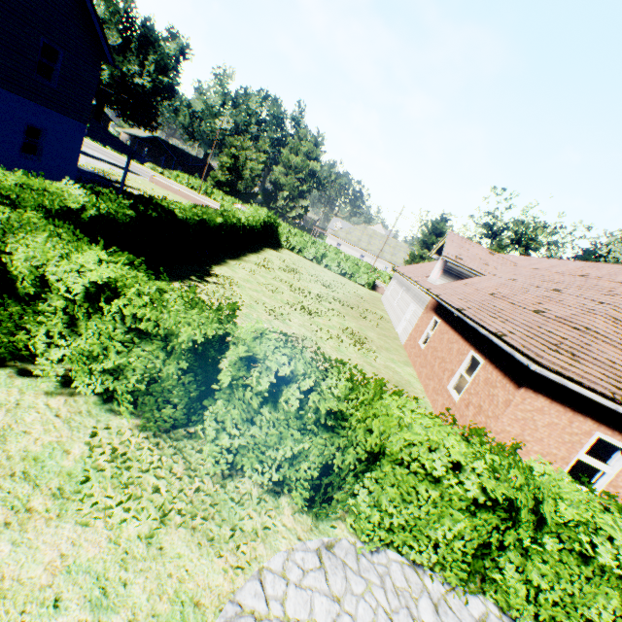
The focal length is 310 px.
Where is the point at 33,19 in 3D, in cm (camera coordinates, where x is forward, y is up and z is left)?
(1259, 1179, 1124)

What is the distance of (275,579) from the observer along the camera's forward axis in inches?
153

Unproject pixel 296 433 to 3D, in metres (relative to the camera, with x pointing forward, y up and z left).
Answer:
(4.54, -1.79, 0.21)

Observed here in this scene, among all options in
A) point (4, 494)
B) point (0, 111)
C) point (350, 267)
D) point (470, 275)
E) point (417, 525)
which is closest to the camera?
point (4, 494)

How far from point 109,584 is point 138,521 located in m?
0.68

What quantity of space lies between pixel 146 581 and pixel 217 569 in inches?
30.6

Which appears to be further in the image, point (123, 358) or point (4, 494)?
point (123, 358)

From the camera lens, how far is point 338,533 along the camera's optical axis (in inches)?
193

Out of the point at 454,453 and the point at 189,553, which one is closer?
the point at 189,553

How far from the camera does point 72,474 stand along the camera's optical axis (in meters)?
3.98

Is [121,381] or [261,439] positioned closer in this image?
[261,439]

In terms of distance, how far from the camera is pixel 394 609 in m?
4.20

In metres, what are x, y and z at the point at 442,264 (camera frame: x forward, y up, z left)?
(19.05, 2.83, -8.07)

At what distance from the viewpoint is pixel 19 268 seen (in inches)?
179

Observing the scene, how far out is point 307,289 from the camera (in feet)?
68.4

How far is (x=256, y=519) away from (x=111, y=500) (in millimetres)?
1929

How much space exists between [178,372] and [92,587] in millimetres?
2517

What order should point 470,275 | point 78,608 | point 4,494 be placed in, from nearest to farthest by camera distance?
point 78,608
point 4,494
point 470,275

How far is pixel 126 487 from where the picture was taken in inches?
161

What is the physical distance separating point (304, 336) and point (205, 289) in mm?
4272

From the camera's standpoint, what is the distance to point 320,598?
393cm

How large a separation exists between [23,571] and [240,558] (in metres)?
2.19

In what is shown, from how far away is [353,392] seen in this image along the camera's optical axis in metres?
4.57
